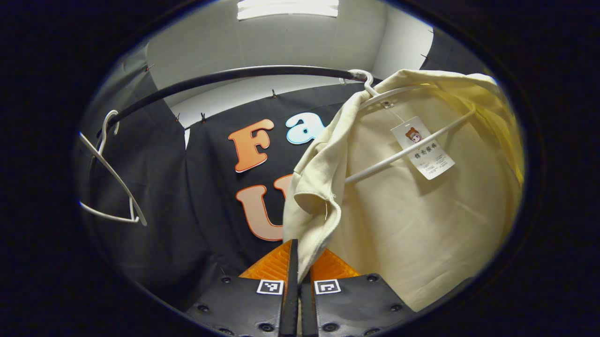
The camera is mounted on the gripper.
Depth of the spot at (196, 167) from the viewer, in mm?
Its depth is about 729mm.
i need the depth for the spot at (407, 153)
Answer in mm.
That's 149mm.
How far away from the viewer does the spot at (213, 242) sit, in mm?
I'd estimate 557mm.
Which is further into the scene, the spot at (369, 188) or the spot at (222, 153)?
Looks like the spot at (222, 153).
Determine whether the spot at (290, 165) is positioned farther from the camera than the spot at (309, 100). True or false?
false
If I drew a straight line from the spot at (213, 242) to the spot at (407, 153), how long would it be, in mm?
Looks like 805mm.
